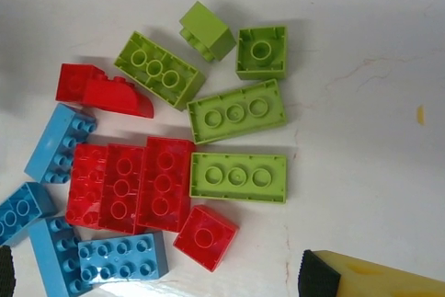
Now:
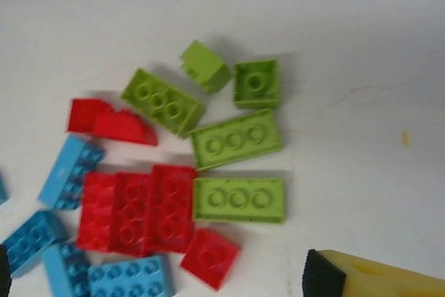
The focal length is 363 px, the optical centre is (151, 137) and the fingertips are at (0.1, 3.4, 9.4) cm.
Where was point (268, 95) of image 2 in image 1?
[274, 65]
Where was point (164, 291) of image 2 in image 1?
[156, 270]
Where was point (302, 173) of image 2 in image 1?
[306, 150]
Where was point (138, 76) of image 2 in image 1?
[133, 41]
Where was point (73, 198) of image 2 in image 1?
[62, 170]
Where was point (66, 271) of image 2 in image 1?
[55, 246]
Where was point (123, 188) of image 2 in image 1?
[115, 161]
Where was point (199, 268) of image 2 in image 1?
[193, 246]
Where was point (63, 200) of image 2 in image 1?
[52, 173]
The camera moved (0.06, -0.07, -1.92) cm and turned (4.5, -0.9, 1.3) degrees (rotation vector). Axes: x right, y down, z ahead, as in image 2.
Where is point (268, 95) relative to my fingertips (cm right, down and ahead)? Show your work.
Match in image 1: (274, 65)
Lens distortion: small
With the camera's turn undone = (274, 65) rotated by (-4.5, 0.9, -1.3) degrees = (277, 91)
Parallax in x = 277 - 268 = 9 px, too small to triangulate
Depth ~ 26.5 cm
Right of the camera = (x - centre x) * depth / focal length = (268 - 151) * 26.5 / 363 = 8.5 cm
Down from the camera = (y - centre y) * depth / focal length = (95 - 137) * 26.5 / 363 = -3.1 cm
Offset = (right, down, depth) - fingertips = (8.5, -3.1, 26.5) - (0.1, 3.4, 9.4) = (8.4, -6.5, 17.1) cm
Between the fingers? no
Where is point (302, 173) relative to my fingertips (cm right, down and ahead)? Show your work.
Match in image 1: (306, 150)
Lens distortion: small, but the shift is too small to rely on once the turn is undone
Depth ~ 25.6 cm
Right of the camera = (x - centre x) * depth / focal length = (302 - 151) * 25.6 / 363 = 10.6 cm
Down from the camera = (y - centre y) * depth / focal length = (173 - 137) * 25.6 / 363 = 2.5 cm
Offset = (right, down, depth) - fingertips = (10.6, 2.5, 25.6) - (0.1, 3.4, 9.4) = (10.5, -0.9, 16.2) cm
Between the fingers? no
